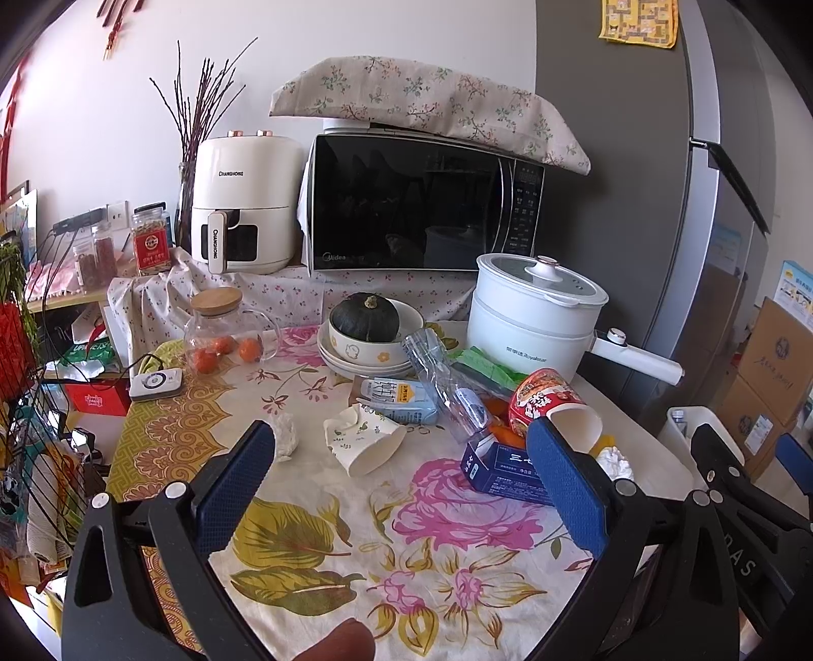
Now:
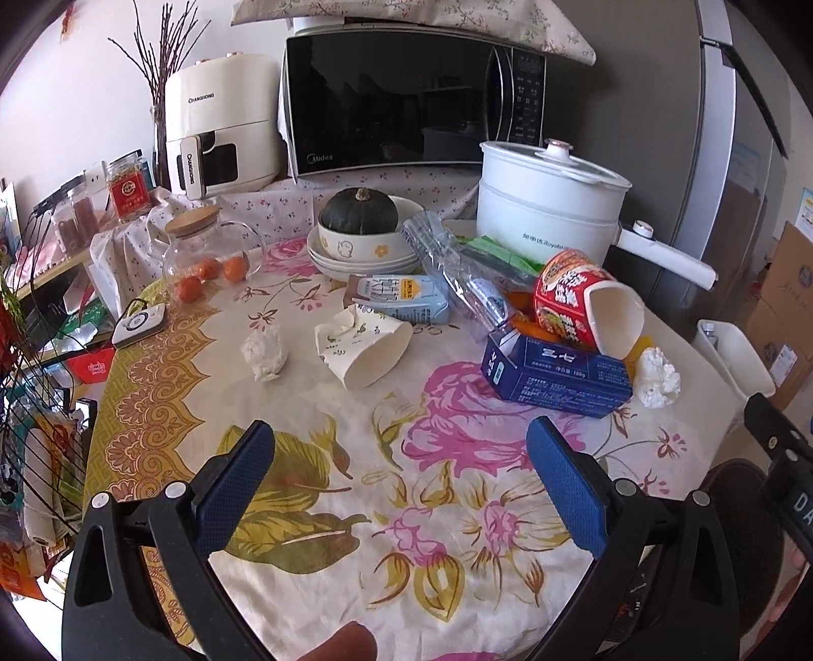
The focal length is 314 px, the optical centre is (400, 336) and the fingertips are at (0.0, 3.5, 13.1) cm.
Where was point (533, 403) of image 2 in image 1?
[501, 494]
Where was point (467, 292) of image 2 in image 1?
[453, 403]
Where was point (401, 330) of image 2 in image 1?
[397, 432]
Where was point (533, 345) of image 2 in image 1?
[503, 451]
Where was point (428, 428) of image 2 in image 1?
[414, 511]
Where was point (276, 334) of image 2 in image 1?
[289, 421]
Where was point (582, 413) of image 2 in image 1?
[542, 502]
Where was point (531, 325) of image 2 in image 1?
[506, 430]
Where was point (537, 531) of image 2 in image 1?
[498, 592]
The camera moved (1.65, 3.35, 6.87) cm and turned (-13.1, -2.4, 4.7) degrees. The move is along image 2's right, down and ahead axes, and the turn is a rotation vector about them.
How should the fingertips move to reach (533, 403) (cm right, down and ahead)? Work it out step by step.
Match in image 1: (501, 494)
Lens distortion: too large to triangulate
Estimated depth ≈ 26.6 cm
Right of the camera ≈ 12.3 cm
Down from the camera ≈ 6.2 cm
Offset = (right, down, depth) - fingertips = (12.3, 6.2, 26.6) - (0.0, 3.5, 13.1) = (12.3, 2.7, 13.5) cm
Is that point where the fingertips would close? no
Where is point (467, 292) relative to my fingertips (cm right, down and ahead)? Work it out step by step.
Match in image 1: (453, 403)
Lens distortion: too large to triangulate
Estimated depth ≈ 32.6 cm
Right of the camera ≈ 7.1 cm
Down from the camera ≈ -4.7 cm
Offset = (right, down, depth) - fingertips = (7.1, -4.7, 32.6) - (0.0, 3.5, 13.1) = (7.1, -8.2, 19.5) cm
Is that point where the fingertips would close? no
